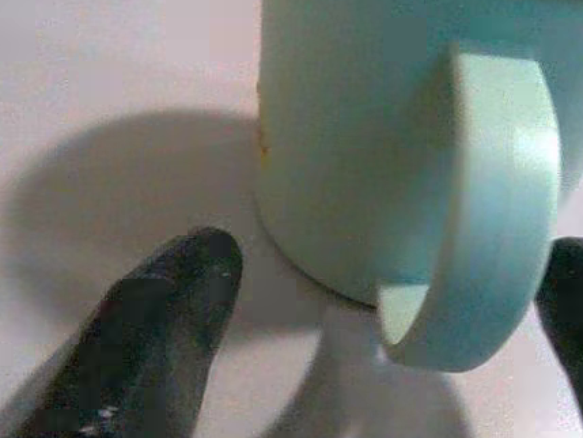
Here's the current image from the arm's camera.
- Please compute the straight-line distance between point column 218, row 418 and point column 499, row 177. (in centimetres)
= 7.1
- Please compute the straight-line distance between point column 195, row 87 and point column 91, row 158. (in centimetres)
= 4.5
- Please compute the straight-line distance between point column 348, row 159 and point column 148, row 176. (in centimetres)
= 7.2
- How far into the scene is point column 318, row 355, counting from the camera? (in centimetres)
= 11.6
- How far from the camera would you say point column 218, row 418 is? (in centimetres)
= 10.6
